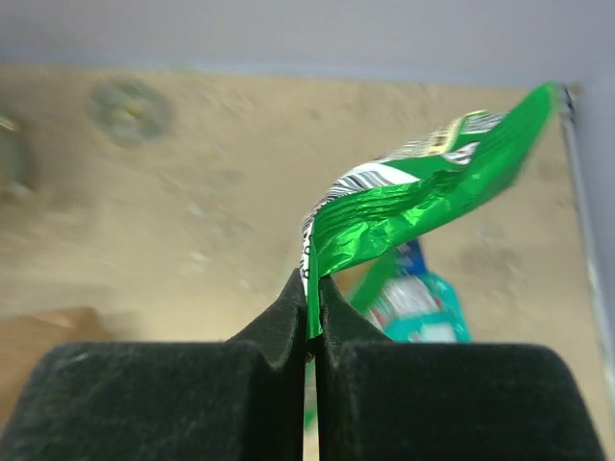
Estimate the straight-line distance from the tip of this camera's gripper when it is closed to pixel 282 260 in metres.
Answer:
0.382

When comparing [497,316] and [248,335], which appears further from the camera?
[497,316]

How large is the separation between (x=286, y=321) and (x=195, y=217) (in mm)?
483

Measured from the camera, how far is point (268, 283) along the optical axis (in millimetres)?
519

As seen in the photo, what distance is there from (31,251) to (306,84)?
0.478 m

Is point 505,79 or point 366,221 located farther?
point 505,79

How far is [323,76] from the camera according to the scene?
2.033 feet

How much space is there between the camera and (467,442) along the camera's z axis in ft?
0.096

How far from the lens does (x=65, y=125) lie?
0.580 m

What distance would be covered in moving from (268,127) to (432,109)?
26.6 centimetres

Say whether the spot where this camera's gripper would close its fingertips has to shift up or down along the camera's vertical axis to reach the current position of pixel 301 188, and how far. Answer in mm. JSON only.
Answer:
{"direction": "up", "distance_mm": 85}

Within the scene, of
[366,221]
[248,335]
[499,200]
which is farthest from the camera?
[499,200]

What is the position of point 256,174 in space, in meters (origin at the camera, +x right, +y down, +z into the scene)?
(-0.086, -0.092, 0.565)

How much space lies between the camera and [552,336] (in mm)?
510

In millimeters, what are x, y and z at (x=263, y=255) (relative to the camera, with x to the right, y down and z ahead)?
(-70, 28, 530)

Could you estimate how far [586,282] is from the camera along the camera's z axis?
53.3 centimetres

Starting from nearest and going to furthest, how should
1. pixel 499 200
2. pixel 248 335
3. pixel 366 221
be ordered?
pixel 248 335 < pixel 366 221 < pixel 499 200

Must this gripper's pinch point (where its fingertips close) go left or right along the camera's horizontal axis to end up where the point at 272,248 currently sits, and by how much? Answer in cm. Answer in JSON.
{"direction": "left", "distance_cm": 5.7}

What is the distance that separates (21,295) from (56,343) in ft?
0.562

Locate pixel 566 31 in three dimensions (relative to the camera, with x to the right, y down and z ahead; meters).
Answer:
(0.360, -0.292, 0.532)

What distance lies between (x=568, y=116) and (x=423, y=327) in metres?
0.457

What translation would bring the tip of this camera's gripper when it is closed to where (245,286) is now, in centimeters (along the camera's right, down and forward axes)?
(-9.2, 5.4, 36.8)

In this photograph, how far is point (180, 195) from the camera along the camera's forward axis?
552mm

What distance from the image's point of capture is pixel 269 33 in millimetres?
557

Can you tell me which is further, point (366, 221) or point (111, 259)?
point (111, 259)

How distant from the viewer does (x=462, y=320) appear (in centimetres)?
49.1

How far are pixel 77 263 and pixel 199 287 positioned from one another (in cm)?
17.6
